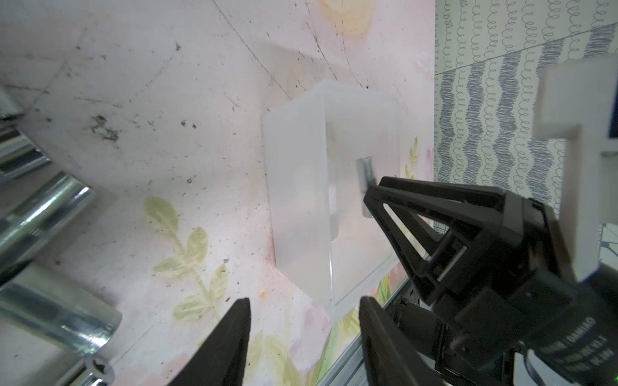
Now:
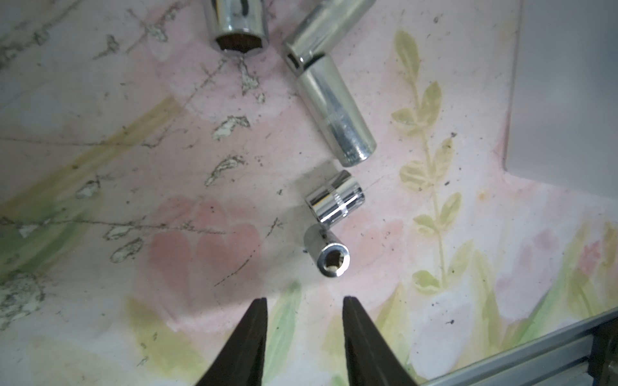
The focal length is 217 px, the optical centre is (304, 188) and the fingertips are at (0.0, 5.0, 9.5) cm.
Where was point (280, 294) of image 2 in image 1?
out of view
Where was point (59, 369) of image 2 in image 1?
out of view
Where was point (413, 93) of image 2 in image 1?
[176, 243]
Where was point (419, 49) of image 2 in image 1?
[175, 206]
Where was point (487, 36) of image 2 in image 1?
[241, 182]
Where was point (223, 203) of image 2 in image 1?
out of view
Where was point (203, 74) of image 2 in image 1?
out of view
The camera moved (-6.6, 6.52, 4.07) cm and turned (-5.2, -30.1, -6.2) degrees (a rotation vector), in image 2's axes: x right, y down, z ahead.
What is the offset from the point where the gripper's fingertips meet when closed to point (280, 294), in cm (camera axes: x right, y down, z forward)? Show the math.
Match in image 1: out of view, so can't triangulate
Depth by eye ~ 12.6 cm
Right of the camera ~ -1.4 cm
Down from the camera ~ 5.8 cm
Offset = (right, down, depth) - fingertips = (-1.4, 5.8, 12.6) - (0.0, 5.0, 9.5) = (-1.4, 0.8, 3.1) cm
Between the fingers? no
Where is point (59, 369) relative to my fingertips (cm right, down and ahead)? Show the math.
Match in image 1: out of view, so can't triangulate
Depth by eye ~ 10.4 cm
Right of the camera ~ -11.8 cm
Down from the camera ~ 8.2 cm
Offset = (right, down, depth) - fingertips = (-11.8, 8.2, 10.4) - (0.0, 5.0, 9.5) = (-11.8, 3.2, 0.9) cm
Between the fingers? no
